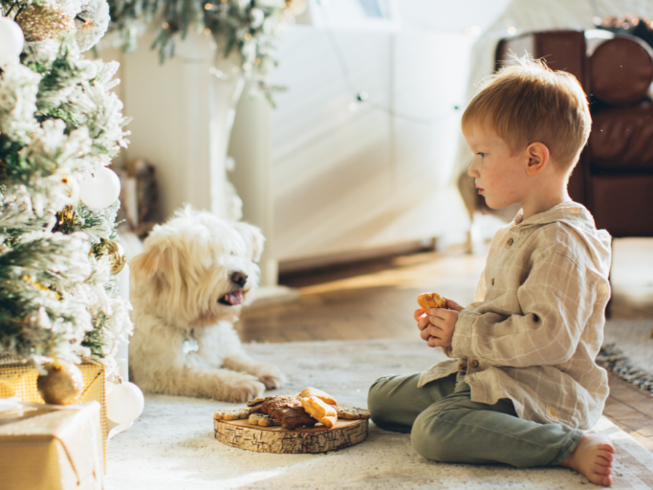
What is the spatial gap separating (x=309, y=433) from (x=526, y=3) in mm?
2948

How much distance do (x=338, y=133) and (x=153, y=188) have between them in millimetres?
940

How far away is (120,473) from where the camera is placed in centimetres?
139

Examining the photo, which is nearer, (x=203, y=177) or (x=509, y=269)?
(x=509, y=269)

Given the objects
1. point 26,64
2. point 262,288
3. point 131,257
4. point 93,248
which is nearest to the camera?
point 26,64

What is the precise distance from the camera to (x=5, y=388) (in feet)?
4.37

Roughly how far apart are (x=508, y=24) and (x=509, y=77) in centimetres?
247

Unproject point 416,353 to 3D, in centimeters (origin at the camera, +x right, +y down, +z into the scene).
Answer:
(25, 30, 223)

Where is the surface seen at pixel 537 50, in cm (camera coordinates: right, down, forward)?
(67, -61, 255)

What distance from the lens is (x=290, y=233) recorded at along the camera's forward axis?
11.3 feet

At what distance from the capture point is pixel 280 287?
326cm

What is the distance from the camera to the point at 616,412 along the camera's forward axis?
1.73 metres

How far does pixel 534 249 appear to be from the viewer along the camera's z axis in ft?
4.63

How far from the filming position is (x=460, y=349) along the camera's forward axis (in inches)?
56.2

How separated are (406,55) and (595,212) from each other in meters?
1.52

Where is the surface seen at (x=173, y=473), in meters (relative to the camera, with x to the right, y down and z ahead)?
(-0.26, 0.39, 1.39)

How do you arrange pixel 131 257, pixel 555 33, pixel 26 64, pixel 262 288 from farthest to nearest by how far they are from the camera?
1. pixel 262 288
2. pixel 555 33
3. pixel 131 257
4. pixel 26 64

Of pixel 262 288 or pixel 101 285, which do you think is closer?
pixel 101 285

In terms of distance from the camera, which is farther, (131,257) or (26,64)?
(131,257)

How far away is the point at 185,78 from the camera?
2931mm

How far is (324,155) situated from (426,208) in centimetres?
75

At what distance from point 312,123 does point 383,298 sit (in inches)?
33.5

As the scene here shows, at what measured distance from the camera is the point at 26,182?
3.76 feet
